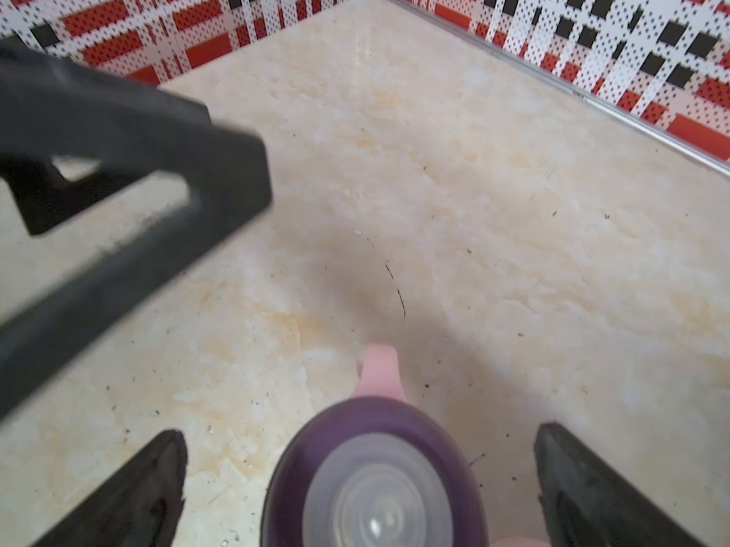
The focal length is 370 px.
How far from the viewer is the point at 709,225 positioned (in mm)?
349

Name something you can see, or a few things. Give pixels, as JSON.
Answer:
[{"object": "pink handle", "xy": [377, 376]}]

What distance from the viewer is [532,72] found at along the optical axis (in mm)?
488

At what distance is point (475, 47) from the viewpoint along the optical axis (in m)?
0.488

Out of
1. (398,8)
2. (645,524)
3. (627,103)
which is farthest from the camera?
(398,8)

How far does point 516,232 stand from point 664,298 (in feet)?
0.405

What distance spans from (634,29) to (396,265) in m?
0.382

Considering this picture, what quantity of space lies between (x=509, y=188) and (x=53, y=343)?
0.373 metres

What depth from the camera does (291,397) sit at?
265 millimetres

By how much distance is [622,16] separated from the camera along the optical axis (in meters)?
0.408

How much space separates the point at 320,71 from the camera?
0.455m

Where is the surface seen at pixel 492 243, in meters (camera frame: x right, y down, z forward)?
(0.114, -0.026, 0.333)

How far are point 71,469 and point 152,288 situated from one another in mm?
253

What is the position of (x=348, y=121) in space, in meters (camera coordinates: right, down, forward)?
(-0.019, -0.162, 0.409)

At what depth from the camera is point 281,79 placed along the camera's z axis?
44.5 centimetres

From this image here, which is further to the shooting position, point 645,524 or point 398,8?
point 398,8

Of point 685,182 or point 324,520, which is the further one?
point 685,182

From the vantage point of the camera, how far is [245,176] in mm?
74
